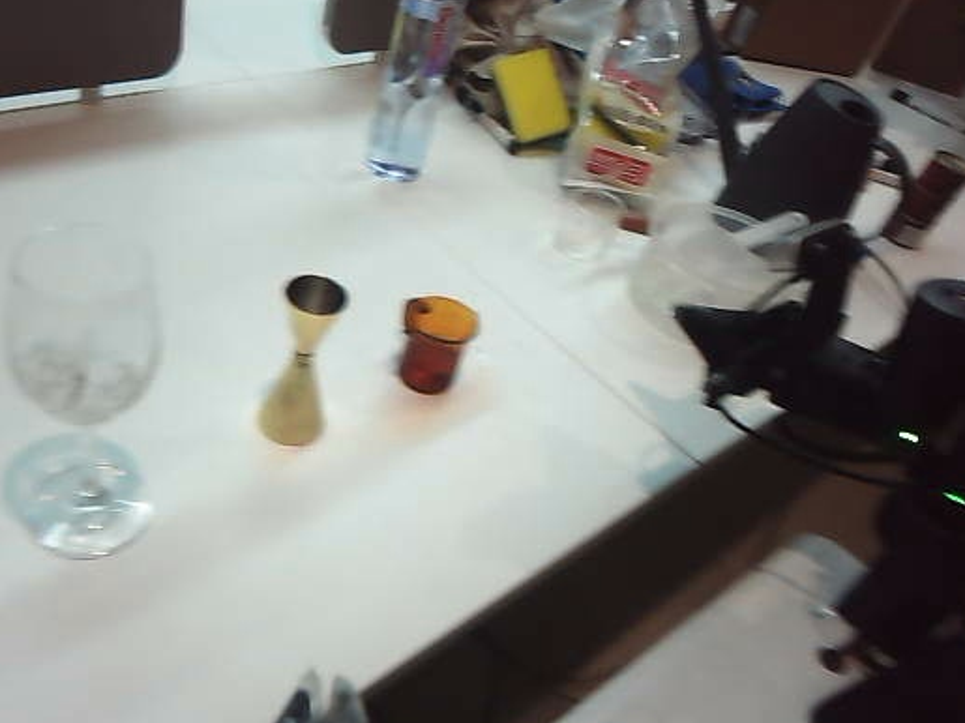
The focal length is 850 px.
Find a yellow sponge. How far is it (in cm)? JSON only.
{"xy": [527, 81], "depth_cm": 103.1}
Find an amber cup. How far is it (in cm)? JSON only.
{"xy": [439, 324], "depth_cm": 67.6}
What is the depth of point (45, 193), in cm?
79.1
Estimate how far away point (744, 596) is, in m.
0.62
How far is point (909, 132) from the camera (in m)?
1.38
